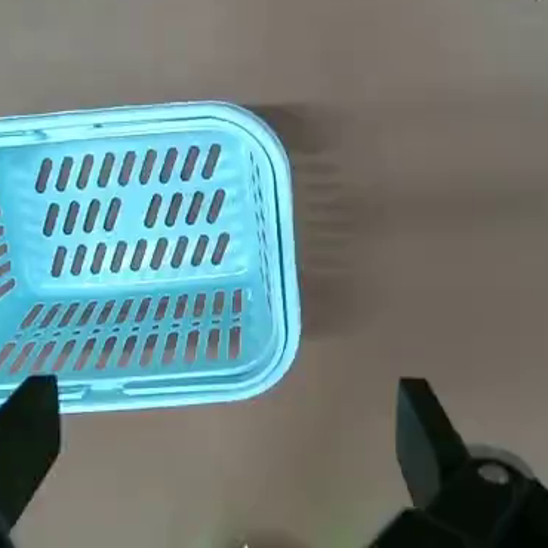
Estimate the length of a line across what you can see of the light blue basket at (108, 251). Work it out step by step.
True size ≈ 23.3 cm
Edge pixels: (66, 113), (88, 409)
Apparent size = √((88 − 66)² + (409 − 113)²) = 297 px
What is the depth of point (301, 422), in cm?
66.5
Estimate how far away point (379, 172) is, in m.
0.597
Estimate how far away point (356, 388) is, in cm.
65.5
